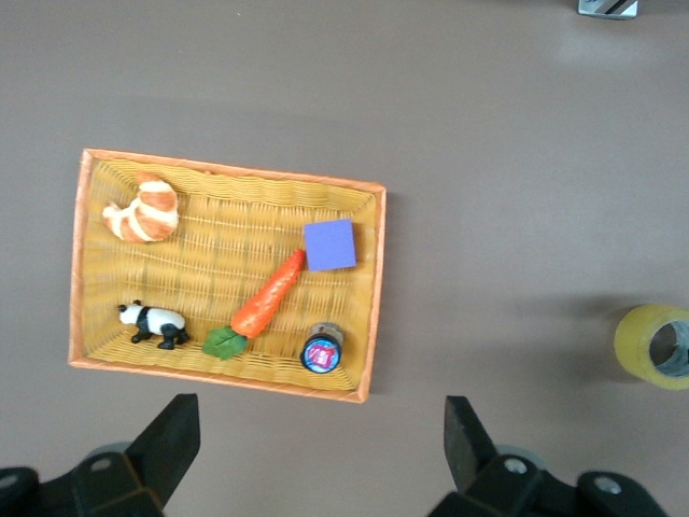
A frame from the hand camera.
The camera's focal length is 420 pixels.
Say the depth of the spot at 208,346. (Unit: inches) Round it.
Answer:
About 21 inches.
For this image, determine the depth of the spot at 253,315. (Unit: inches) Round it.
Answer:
About 22 inches.
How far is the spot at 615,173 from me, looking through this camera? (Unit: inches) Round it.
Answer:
Looks like 23 inches.
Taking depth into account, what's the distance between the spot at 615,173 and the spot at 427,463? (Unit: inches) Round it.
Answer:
~20 inches
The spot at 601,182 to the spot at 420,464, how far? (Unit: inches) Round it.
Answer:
I get 19 inches.
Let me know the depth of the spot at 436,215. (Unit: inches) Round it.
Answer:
The spot at 436,215 sits about 23 inches away.
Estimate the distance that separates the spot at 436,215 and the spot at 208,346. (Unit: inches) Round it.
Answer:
Somewhere around 14 inches.
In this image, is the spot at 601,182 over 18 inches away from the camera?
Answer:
yes
